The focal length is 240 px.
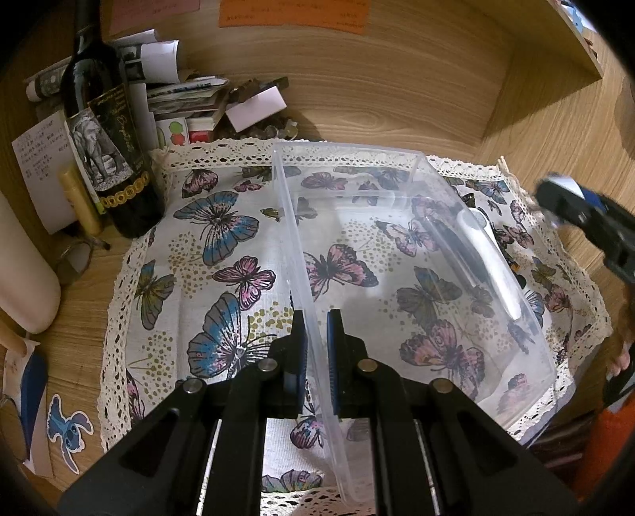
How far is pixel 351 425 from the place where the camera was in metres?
0.136

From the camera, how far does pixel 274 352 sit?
8.9 cm

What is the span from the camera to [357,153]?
0.724ft

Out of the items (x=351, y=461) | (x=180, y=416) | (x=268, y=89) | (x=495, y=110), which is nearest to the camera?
(x=180, y=416)

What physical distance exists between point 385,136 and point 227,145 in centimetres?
28.3

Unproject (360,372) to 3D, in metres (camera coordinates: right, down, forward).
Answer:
(0.015, 0.039, 0.075)

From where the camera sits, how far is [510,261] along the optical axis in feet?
0.843

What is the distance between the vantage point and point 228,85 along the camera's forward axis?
27.6cm

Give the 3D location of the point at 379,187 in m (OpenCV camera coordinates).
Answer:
(0.071, -0.078, 0.265)

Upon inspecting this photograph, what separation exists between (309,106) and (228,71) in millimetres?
140

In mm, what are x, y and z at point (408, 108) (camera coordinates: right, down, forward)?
(161, -262, 354)

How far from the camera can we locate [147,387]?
0.128 metres

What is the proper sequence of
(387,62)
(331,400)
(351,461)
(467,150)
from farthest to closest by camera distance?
(467,150), (387,62), (351,461), (331,400)

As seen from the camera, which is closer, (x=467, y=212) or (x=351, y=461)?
(x=351, y=461)

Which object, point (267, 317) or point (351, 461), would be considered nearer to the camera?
point (351, 461)

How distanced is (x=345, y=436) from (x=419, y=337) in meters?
0.100

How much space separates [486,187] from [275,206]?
381 mm

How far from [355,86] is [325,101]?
0.056m

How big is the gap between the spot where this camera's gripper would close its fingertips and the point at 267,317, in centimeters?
5.7

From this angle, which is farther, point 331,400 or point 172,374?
point 172,374

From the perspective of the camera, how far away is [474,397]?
14.9 cm

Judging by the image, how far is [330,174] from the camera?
0.784 feet

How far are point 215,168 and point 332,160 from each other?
0.466 ft

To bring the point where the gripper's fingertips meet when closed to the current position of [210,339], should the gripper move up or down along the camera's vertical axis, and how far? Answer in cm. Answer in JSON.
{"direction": "down", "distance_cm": 2.6}

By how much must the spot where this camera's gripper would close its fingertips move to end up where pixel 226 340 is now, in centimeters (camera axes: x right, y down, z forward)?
(-6.6, 2.6, 3.0)

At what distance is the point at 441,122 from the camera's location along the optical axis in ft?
1.242

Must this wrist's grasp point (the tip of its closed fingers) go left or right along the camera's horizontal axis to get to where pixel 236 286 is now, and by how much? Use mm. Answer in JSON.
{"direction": "left", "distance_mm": 65}
